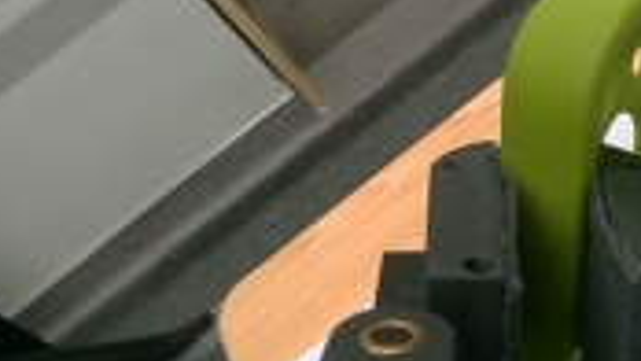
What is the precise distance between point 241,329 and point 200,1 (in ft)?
3.224

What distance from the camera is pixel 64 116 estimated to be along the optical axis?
141.8cm

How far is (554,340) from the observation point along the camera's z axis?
0.304ft

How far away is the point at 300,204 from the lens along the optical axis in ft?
4.786

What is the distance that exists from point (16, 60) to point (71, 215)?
1.052ft

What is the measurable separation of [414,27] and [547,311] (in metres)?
1.512

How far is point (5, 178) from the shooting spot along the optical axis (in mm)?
1451

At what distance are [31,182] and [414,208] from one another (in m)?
1.148

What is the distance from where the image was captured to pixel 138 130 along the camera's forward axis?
4.850ft

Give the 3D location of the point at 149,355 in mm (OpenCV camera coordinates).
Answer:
(-257, 272, 1310)

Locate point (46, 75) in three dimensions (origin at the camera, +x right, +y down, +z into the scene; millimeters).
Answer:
(-428, -169, 1366)

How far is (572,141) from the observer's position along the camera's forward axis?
0.086 m

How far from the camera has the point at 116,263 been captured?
1.606 meters

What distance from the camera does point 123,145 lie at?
148.7cm

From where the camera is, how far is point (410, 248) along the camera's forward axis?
44.0cm

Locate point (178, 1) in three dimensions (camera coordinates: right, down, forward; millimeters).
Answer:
(-225, -294, 1363)
